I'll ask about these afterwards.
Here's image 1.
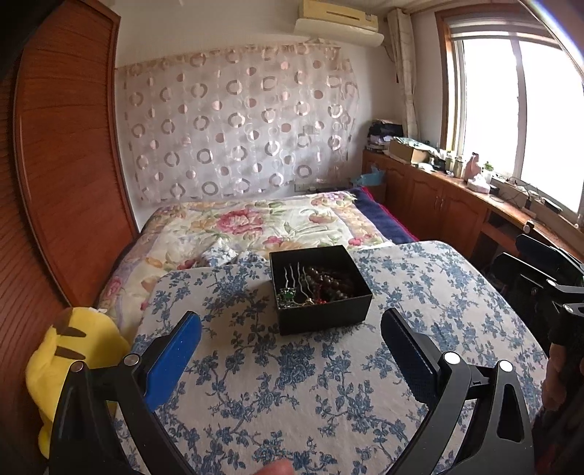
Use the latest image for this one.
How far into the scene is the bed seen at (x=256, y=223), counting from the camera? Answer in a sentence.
That's 4.0ft.
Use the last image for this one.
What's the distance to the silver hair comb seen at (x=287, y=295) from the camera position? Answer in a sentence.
It's 1.1ft away.
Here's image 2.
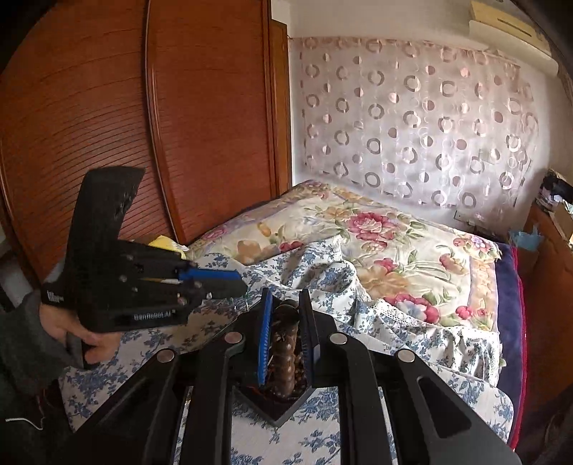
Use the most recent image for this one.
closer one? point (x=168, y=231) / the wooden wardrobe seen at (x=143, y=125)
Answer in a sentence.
It looks like the wooden wardrobe seen at (x=143, y=125) is nearer.
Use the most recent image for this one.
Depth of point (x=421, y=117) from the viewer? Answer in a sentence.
I'd say 4.4ft.
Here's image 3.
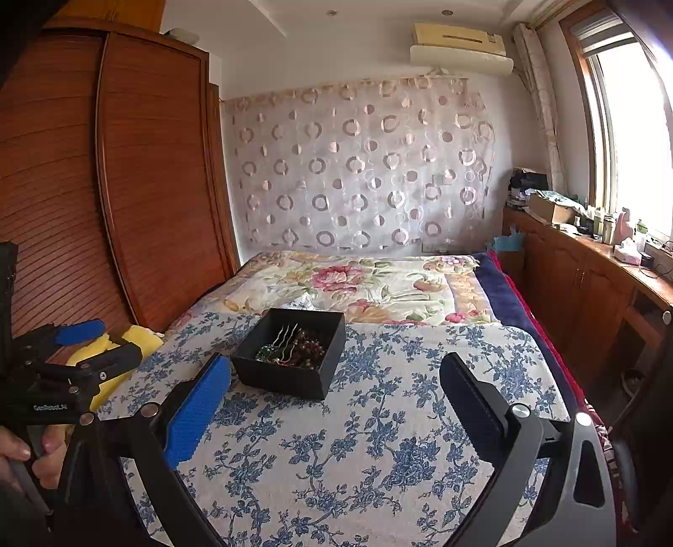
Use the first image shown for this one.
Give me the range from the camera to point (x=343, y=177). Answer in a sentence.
It's roughly 7.4ft from the lens.
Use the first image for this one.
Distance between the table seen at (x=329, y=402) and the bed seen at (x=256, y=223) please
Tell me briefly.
Around 3.5ft, point to point.
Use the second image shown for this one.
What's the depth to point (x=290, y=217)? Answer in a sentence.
The depth is 3.7ft.
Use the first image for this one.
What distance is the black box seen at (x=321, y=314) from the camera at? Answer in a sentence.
The depth is 0.9ft.
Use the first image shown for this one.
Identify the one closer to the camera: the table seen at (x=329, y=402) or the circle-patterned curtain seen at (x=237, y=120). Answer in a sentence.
It looks like the table is nearer.
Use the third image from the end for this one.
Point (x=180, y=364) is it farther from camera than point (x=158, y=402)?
yes
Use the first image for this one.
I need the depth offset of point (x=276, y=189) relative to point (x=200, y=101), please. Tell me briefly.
Something like 2.1ft.
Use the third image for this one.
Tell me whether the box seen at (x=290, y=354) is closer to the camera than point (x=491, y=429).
no
